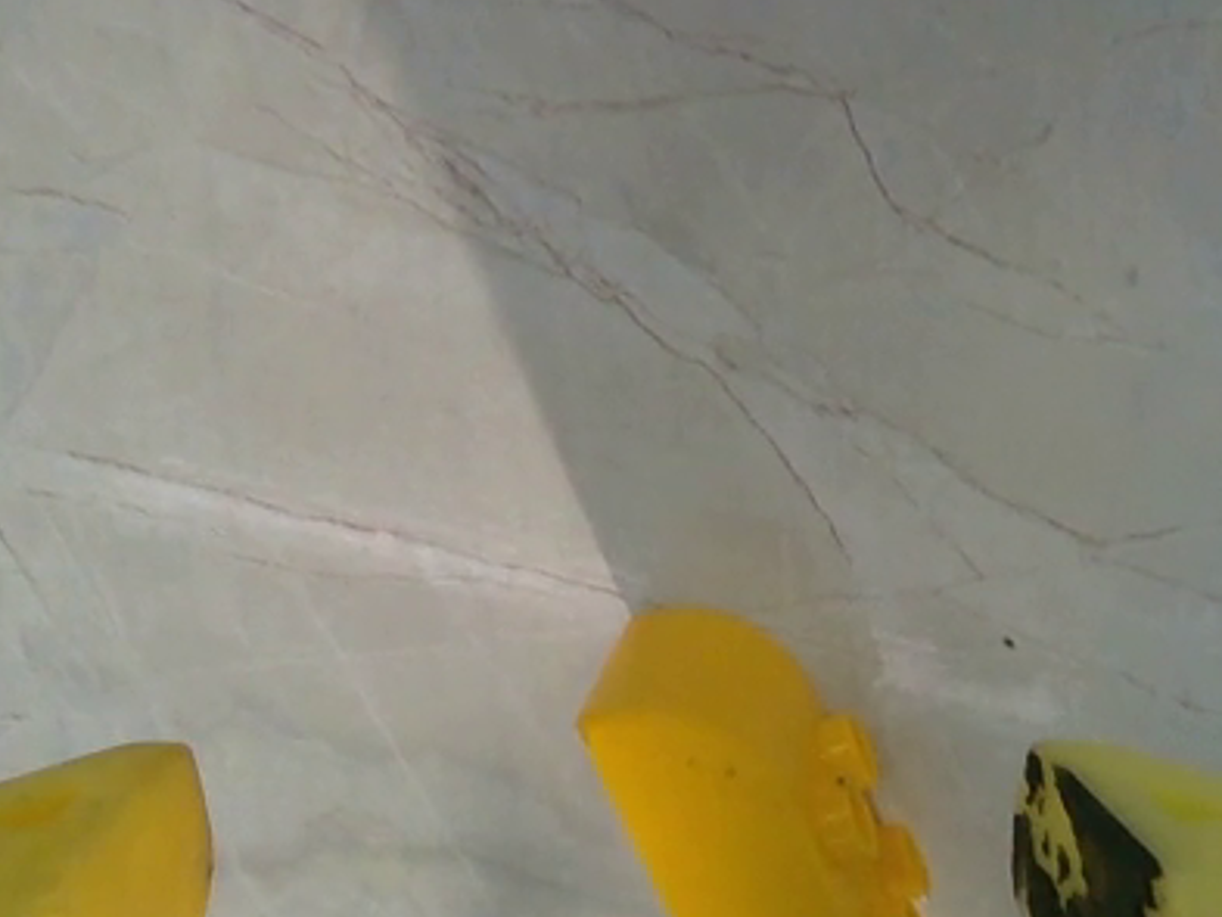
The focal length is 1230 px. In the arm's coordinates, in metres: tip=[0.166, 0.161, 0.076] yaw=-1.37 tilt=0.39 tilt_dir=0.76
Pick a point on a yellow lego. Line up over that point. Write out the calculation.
Yellow lego: at (738, 784)
Where the gripper would land: (717, 546)
Gap right in the image ≈ 0.006 m
Gap up in the image ≈ -0.019 m
Image right, in the arm's axes = (cos(yaw), sin(yaw)) = (cos(-1.37), sin(-1.37)) = (0.199, -0.980)
Image up, in the arm's axes = (-sin(yaw), cos(yaw)) = (0.980, 0.199)
Move = gap right × image right + gap up × image up = 0.006 × (0.199, -0.980) + (-0.019) × (0.980, 0.199) = (-0.017, -0.010) m
New position = tip + move = (0.166, 0.161) + (-0.017, -0.010) = (0.149, 0.151) m
Distance to move = √((-0.017)² + (-0.010)²) = 0.01972 m
Already lined up (within 0.02 m)? 0.01972 < 0.02, so yes
